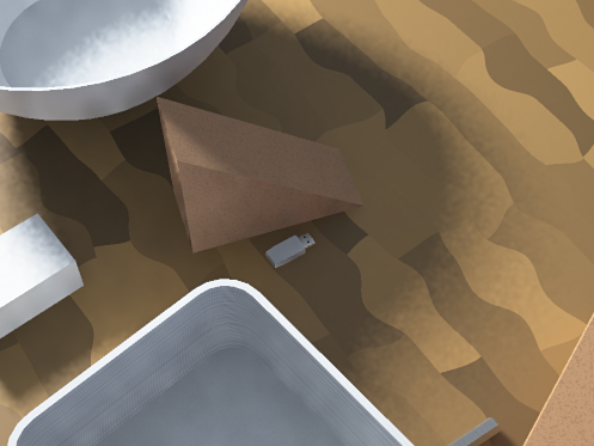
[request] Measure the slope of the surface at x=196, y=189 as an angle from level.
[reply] Around 90°
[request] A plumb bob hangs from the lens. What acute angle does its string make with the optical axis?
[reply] Around 33°
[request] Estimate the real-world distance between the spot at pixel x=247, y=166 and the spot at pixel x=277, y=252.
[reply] Around 0.06m
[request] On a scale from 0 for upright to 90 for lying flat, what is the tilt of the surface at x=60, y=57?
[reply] Around 90°
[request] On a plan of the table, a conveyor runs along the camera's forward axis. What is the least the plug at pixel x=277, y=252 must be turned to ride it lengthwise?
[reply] Around 59°
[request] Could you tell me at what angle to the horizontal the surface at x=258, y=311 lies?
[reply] Around 89°
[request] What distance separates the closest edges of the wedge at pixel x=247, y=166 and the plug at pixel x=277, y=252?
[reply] Around 0.01m
